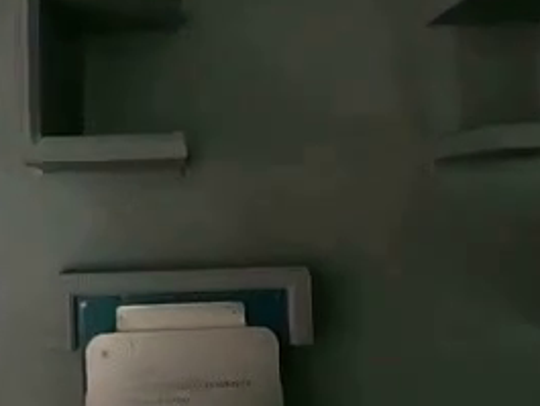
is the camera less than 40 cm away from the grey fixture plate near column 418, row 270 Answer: Yes
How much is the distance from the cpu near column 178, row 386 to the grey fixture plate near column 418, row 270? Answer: About 6.4 cm
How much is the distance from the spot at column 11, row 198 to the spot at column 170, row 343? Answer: About 5.1 cm
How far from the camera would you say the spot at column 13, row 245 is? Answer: About 18.7 cm
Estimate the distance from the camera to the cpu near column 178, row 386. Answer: About 17.8 cm
